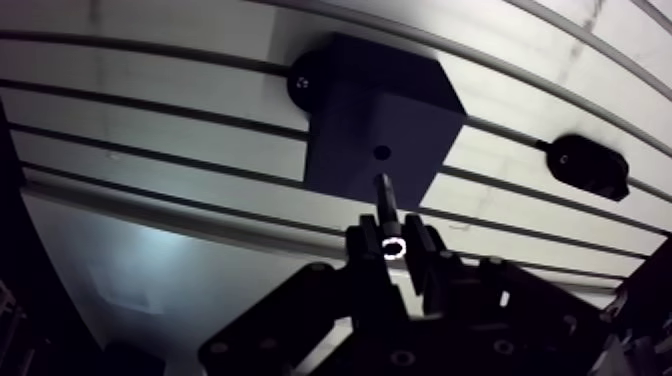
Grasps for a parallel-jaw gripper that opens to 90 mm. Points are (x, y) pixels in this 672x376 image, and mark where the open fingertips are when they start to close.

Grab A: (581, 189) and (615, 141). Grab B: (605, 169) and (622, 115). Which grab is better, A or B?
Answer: A

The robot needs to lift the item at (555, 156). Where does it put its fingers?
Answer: [[580, 196], [613, 133]]

